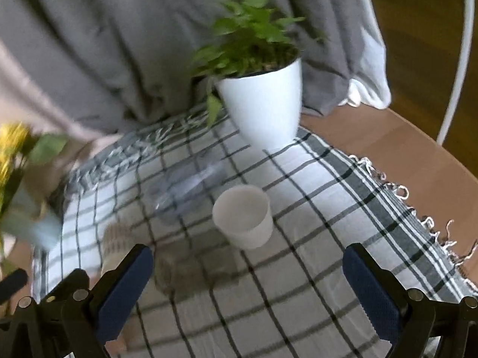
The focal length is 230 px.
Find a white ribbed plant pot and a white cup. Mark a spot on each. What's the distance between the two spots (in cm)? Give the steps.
White ribbed plant pot: pixel (263, 104), depth ≈ 33.3 cm
White cup: pixel (242, 216), depth ≈ 26.7 cm
Offset across the image ≈ 15.7 cm
Depth offset = 33.3 − 26.7 = 6.6 cm
Straight-line distance = √(offset across the image² + depth offset²) = √(15.7² + 6.6²) = 17.0 cm
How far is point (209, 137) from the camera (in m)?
0.482
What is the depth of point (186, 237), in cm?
33.6
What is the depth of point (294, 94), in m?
0.344
